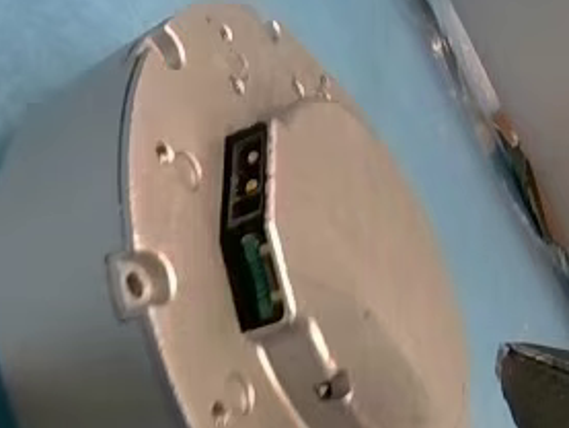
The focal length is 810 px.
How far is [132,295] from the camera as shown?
93 mm

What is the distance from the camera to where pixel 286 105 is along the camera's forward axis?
0.13 metres

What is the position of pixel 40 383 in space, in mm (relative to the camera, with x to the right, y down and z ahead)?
(-31, 22, 100)

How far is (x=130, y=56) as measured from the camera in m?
0.11

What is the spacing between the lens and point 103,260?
0.09 m

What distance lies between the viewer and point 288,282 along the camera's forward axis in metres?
0.10

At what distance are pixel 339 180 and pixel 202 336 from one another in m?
0.04

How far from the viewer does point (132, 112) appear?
0.346ft

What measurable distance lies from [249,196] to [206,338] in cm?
2.2

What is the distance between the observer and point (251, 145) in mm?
118

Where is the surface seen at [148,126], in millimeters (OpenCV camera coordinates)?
(-18, -11, 106)

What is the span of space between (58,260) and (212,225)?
2.1 cm

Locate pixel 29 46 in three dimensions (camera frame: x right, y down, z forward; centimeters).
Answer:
(-5.0, -3.3, 15.6)

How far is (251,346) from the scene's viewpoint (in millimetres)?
102

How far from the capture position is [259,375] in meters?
0.10
